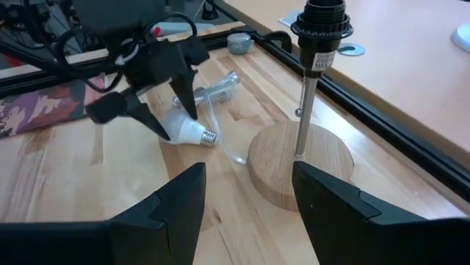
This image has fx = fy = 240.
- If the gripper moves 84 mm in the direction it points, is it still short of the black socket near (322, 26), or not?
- yep
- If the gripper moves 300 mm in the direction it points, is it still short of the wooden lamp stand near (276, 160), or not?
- nope
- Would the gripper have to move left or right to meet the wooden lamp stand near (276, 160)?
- Confirmed: right.
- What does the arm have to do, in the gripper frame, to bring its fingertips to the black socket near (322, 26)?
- In the end effector's own frame, reaching the black socket near (322, 26) takes a move of 60 mm right, 66 mm up and 116 mm forward.
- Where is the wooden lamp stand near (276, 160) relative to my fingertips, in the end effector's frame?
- The gripper should go 44 mm right, 91 mm down and 186 mm forward.
